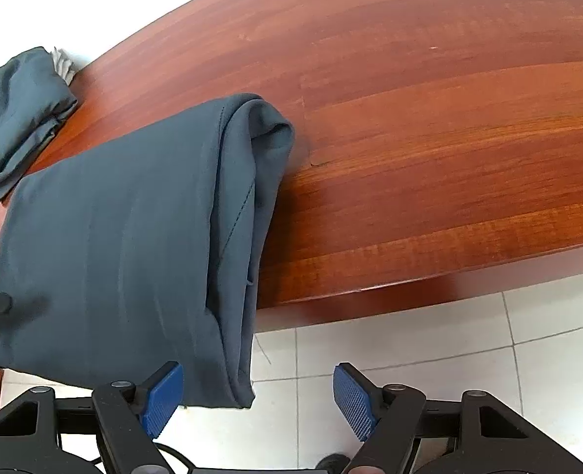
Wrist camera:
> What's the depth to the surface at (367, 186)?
0.250 m
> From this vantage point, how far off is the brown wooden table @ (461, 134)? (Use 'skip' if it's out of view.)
0.242 m
